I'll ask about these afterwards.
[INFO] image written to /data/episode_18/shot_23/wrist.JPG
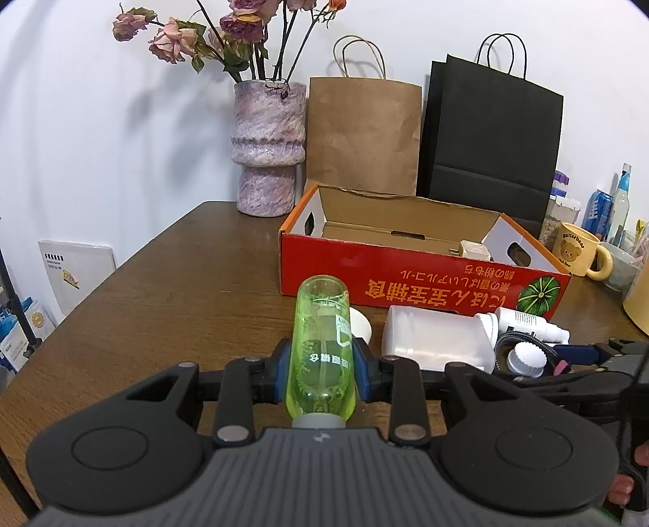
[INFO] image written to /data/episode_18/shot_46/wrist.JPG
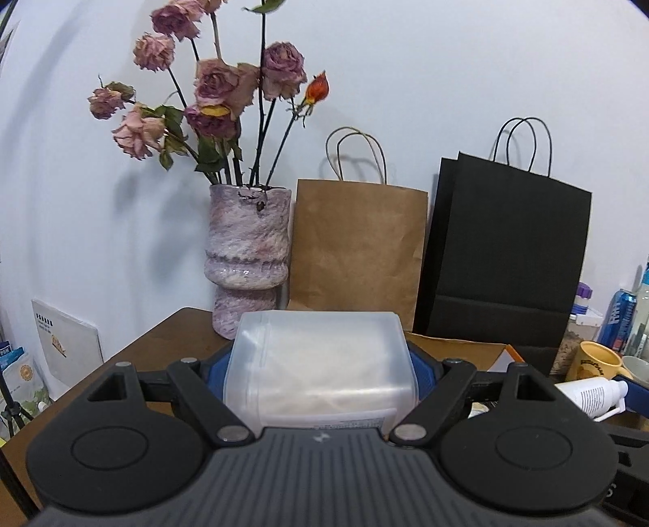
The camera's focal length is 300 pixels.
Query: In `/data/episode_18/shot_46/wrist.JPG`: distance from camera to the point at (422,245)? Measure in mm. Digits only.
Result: 445
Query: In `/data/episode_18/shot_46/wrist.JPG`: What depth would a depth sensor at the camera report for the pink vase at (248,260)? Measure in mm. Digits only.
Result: 414
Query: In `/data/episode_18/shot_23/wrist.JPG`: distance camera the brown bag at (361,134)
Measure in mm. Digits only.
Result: 493
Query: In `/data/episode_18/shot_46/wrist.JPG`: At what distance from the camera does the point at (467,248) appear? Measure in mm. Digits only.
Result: 383
